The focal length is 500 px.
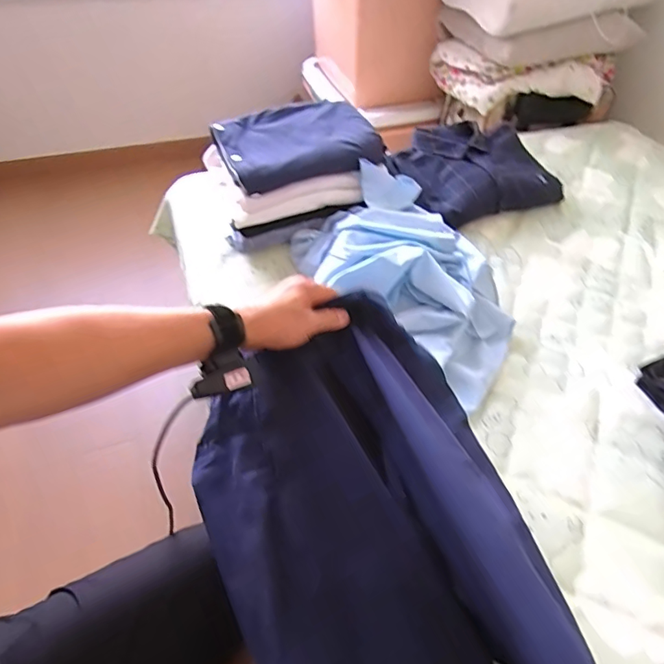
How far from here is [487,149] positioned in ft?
3.372

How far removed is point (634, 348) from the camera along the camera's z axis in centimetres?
79.8

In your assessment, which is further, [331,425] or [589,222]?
[589,222]

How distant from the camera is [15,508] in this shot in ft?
3.570

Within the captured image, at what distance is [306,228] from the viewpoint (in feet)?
2.901

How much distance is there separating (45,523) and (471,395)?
3.226 ft

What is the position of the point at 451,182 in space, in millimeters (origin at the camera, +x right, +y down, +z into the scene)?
(240, -300, 995)

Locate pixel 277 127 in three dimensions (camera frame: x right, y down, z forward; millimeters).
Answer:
(-100, -379, 920)

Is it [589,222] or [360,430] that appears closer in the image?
[360,430]

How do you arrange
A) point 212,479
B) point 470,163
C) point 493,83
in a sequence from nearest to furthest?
point 212,479 → point 470,163 → point 493,83

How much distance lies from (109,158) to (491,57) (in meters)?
1.533

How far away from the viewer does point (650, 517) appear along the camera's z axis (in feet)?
2.033

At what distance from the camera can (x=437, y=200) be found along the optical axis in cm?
97.9

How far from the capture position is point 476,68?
4.317 ft

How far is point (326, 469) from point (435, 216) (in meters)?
0.520

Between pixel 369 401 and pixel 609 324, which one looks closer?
pixel 369 401

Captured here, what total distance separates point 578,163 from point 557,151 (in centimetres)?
6.5

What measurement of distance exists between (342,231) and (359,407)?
356 mm

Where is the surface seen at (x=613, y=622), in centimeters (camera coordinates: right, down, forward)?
(30.4, 31.4, 53.5)

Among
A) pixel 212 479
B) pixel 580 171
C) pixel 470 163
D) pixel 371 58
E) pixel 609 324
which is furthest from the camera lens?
pixel 371 58

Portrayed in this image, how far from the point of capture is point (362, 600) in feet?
1.654

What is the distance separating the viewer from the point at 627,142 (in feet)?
4.181

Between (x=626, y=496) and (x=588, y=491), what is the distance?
0.048 metres
